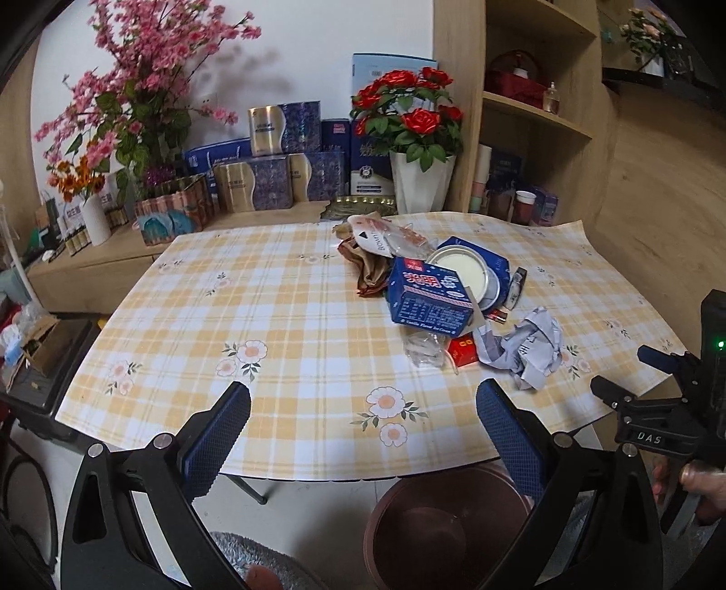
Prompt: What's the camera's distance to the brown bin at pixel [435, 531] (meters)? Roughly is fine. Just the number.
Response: 0.44

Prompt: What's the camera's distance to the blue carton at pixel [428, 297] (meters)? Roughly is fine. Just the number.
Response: 0.28

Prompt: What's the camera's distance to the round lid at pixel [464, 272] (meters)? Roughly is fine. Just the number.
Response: 0.35

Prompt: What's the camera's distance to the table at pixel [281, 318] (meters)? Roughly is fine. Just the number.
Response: 0.38

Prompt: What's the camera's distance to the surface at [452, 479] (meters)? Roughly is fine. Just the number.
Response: 0.38

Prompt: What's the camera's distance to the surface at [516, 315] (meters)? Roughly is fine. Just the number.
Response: 0.39

